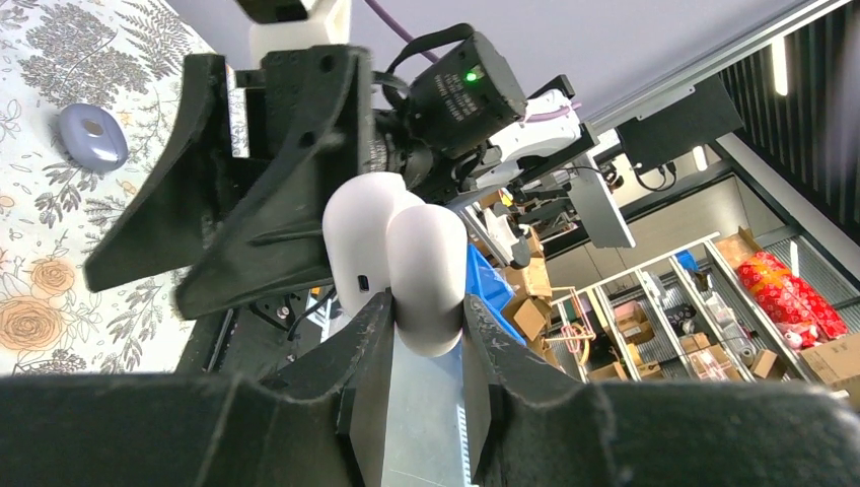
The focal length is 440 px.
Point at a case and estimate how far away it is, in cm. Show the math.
Location: (425, 270)
Edge pixels: (391, 284), (465, 278)
Size in pixels = √((465 − 391)² + (284 − 278)²) = 74 px
True size ≈ 2.2 cm
Depth = focal length × true size / size in pixels = 440 × 2.2 / 74 = 13.1 cm
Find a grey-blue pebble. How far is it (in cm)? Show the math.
Location: (91, 136)
Edge pixels: (75, 103), (109, 171)
Size in pixels = √((109 − 75)² + (171 − 103)²) = 76 px
True size ≈ 6.3 cm
Depth = focal length × true size / size in pixels = 440 × 6.3 / 76 = 36.5 cm
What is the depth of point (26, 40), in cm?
39.8
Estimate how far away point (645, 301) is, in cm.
419.2
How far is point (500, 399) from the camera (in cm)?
6.3
